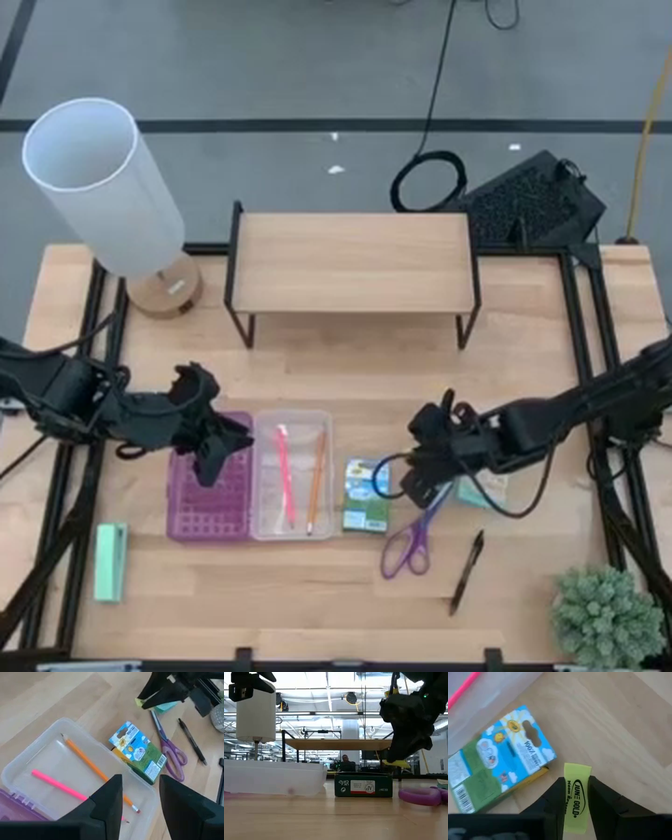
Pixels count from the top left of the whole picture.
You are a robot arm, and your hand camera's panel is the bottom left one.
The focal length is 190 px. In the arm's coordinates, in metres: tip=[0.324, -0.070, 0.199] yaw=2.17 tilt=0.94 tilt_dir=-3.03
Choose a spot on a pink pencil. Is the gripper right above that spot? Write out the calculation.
Pink pencil: at (64, 786)
Spot straight below the gripper: (56, 816)
Error right in the image: about 0.002 m
Error up in the image: about 0.042 m
Image right, in the arm's axes = (cos(yaw), sin(yaw)) = (cos(2.17), sin(2.17)) = (-0.564, 0.826)
Image up, in the arm's axes = (-sin(yaw), cos(yaw)) = (-0.826, -0.564)
Move = error right * image right + error up * image up = 0.002 * (-0.564, 0.826) + 0.042 * (-0.826, -0.564) = (-0.036, -0.022) m
Target = tip + move = (0.324, -0.070) + (-0.036, -0.022) = (0.288, -0.092) m
Distance to move = sqrt((-0.036)^2 + (-0.022)^2) = 0.042 m
Lined up (within 0.02 m)? 0.042 >= 0.02, so no
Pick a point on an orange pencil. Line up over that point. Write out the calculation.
Orange pencil: at (95, 770)
Spot straight below the gripper: (56, 816)
Error right in the image: about 0.050 m
Error up in the image: about 0.077 m
Image right, in the arm's axes = (cos(yaw), sin(yaw)) = (cos(2.17), sin(2.17)) = (-0.564, 0.826)
Image up, in the arm's axes = (-sin(yaw), cos(yaw)) = (-0.826, -0.564)
Move = error right * image right + error up * image up = 0.050 * (-0.564, 0.826) + 0.077 * (-0.826, -0.564) = (-0.092, -0.002) m
Target = tip + move = (0.324, -0.070) + (-0.092, -0.002) = (0.232, -0.072) m
Distance to move = sqrt((-0.092)^2 + (-0.002)^2) = 0.092 m
Lined up before moving (within 0.02 m)? 0.092 >= 0.02, so no
